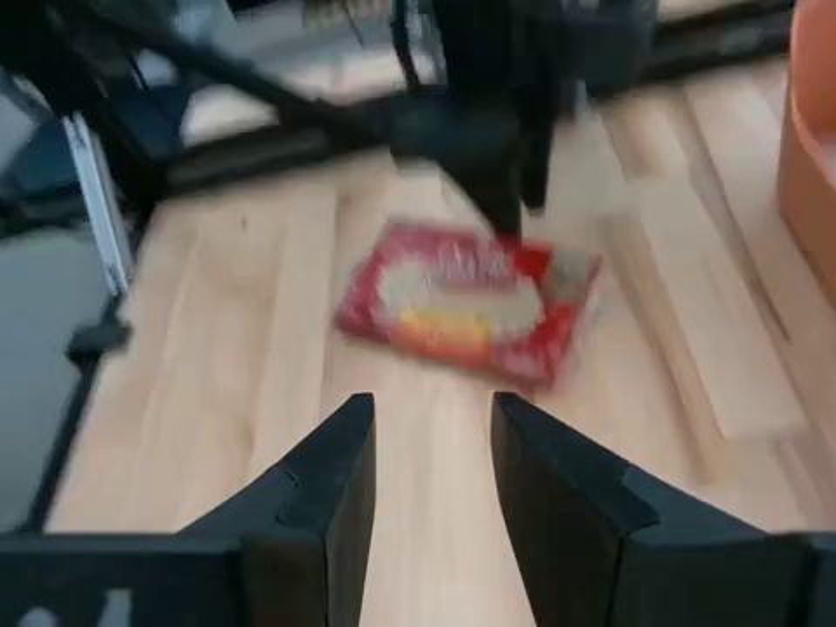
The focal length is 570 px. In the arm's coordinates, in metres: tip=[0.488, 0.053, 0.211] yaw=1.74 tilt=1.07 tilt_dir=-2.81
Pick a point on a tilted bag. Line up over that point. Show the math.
Tilted bag: at (464, 300)
Where the gripper would land: (532, 626)
Offset right in the picture ≈ -0.014 m
Offset up in the picture ≈ 0.191 m
Picture right, in the arm's axes = (cos(yaw), sin(yaw)) = (cos(1.74), sin(1.74)) = (-0.168, 0.986)
Picture up, in the arm's axes = (-sin(yaw), cos(yaw)) = (-0.986, -0.168)
Move = offset right × picture right + offset up × picture up = -0.014 × (-0.168, 0.986) + 0.191 × (-0.986, -0.168) = (-0.186, -0.046) m
Target = tip + move = (0.488, 0.053) + (-0.186, -0.046) = (0.302, 0.007) m
Length of the move = √((-0.186)² + (-0.046)²) = 0.192 m
Lined up before moving (within 0.02 m)? 0.192 ≥ 0.02, so no
